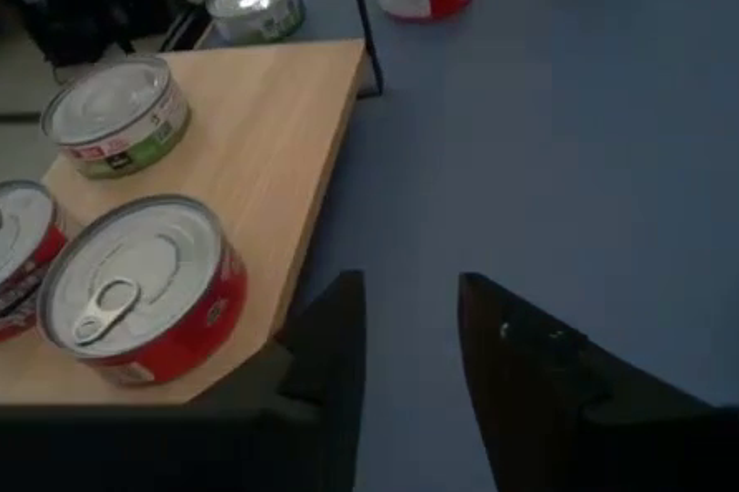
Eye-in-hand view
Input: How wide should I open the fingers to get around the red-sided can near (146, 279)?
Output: 7.9 cm, roughly.
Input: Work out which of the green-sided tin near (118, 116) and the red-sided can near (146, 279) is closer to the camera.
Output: Going with the red-sided can.
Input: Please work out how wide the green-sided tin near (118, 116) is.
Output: 7.5 cm wide.
